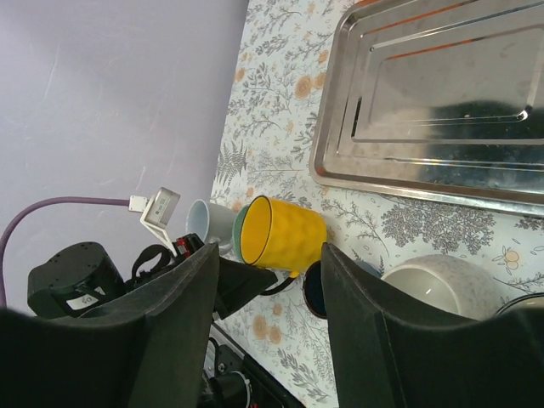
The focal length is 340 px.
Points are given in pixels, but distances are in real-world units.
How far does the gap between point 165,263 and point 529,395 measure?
0.359m

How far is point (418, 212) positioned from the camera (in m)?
0.369

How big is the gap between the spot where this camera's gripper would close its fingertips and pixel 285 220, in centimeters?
23.9

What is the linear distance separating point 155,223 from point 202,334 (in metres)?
0.264

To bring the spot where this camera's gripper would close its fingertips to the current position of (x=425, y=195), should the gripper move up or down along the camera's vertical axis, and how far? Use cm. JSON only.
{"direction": "up", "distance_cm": 3.3}

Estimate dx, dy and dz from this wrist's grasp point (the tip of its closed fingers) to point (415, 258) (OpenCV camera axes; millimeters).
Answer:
(126, 26, 142)

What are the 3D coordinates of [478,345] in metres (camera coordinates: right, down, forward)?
(0.025, 0.017, 0.040)

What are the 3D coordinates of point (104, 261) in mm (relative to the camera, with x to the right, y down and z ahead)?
(-152, 49, 301)

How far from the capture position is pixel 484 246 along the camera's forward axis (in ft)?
1.032

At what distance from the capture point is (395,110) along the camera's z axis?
40.6cm

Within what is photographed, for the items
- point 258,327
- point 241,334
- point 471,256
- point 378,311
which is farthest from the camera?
point 241,334

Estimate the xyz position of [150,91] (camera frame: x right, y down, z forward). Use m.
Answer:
(-0.252, -0.241, 0.688)

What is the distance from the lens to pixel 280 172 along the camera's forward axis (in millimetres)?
569

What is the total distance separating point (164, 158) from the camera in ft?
2.384

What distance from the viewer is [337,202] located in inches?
18.20

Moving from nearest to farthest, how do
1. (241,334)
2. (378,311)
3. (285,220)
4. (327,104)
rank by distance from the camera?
(378,311) < (285,220) < (327,104) < (241,334)

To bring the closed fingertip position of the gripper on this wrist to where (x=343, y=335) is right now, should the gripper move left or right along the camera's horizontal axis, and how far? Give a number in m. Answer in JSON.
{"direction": "right", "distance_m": 0.023}

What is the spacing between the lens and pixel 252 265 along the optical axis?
0.401 m

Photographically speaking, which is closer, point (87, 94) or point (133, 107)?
point (87, 94)

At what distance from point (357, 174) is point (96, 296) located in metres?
0.329

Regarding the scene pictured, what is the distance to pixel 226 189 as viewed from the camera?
0.703 metres

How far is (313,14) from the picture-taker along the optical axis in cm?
55.4

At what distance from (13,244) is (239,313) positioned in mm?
423

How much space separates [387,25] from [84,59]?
0.530m

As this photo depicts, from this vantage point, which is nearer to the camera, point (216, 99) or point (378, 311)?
point (378, 311)

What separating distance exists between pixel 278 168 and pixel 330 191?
0.129 m
